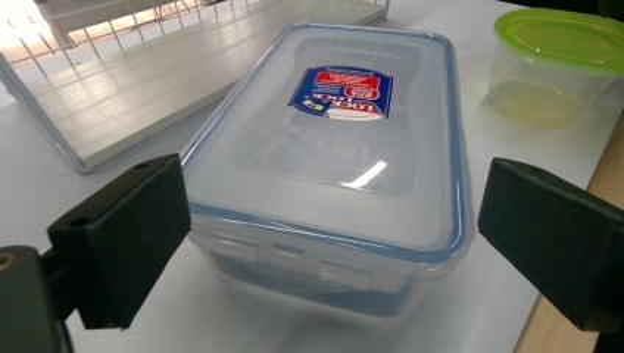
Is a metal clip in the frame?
no
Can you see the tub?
yes
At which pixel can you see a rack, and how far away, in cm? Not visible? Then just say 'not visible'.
183,72, 31 cm
